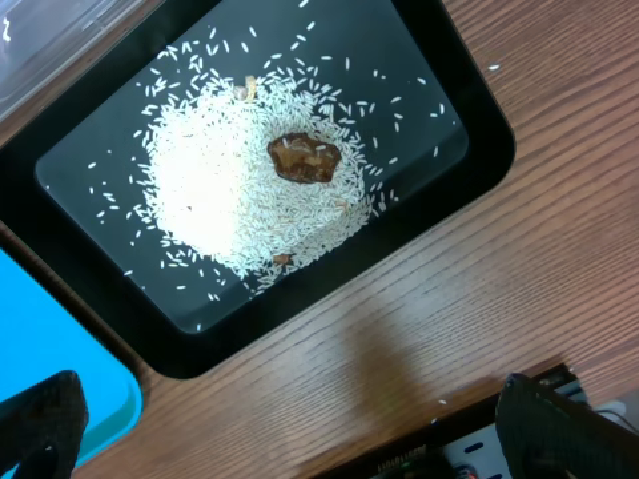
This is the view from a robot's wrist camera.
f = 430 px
1. whats the distance to the black tray at x=36, y=173 from the gripper fingers
Tell me briefly.
Approximately 26.6 cm.
